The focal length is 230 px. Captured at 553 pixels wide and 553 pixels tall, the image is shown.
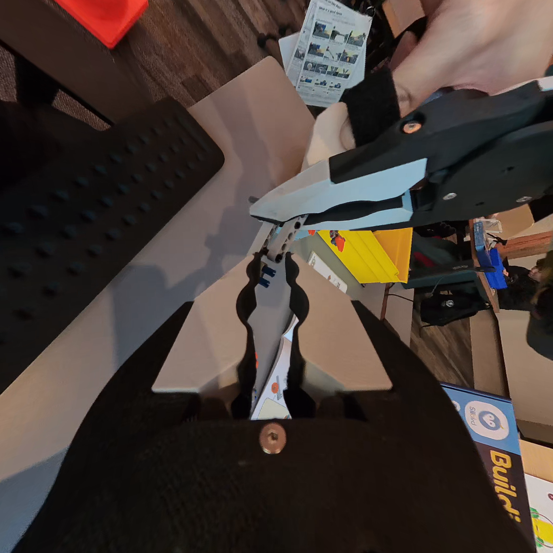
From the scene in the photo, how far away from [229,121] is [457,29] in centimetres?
35.2

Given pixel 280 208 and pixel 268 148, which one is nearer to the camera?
pixel 280 208

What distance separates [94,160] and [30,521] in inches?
11.63

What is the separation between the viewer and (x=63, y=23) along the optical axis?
0.33 m

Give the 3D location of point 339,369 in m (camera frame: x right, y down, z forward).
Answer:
(0.019, 0.027, 0.068)

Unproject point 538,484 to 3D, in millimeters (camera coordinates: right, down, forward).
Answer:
(350, 278, 310)

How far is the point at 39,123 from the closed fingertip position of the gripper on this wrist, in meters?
0.39

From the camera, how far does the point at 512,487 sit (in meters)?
0.27

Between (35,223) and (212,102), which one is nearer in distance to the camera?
(35,223)

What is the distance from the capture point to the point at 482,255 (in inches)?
70.85

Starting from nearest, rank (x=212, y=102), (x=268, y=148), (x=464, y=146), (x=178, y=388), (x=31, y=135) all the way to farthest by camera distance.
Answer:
1. (x=178, y=388)
2. (x=464, y=146)
3. (x=31, y=135)
4. (x=212, y=102)
5. (x=268, y=148)

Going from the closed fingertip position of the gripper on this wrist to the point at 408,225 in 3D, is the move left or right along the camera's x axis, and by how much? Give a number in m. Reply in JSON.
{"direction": "right", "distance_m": 0.093}

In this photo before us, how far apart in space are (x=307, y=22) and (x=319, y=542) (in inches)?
62.14

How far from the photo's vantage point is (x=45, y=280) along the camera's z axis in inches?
7.26

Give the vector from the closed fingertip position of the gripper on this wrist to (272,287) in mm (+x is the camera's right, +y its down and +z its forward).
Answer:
(-4, 30, 216)

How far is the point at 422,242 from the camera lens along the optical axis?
2.36m

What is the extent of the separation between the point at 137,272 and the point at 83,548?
0.24m

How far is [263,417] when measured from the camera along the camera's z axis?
1.024ft

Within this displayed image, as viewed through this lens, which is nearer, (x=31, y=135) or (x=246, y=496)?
(x=246, y=496)

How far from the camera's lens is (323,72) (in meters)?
1.25

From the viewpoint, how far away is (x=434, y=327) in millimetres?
3017

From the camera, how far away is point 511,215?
2030mm

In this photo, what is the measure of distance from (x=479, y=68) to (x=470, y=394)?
39.3 cm

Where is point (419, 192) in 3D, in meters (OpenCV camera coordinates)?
(0.085, -0.050, 0.138)

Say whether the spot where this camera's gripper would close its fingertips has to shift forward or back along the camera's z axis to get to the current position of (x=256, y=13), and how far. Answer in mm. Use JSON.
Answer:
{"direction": "forward", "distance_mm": 1552}

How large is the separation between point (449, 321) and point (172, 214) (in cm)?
292.9

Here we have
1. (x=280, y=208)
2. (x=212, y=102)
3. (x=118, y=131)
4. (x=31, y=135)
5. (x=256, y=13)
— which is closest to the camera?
(x=280, y=208)
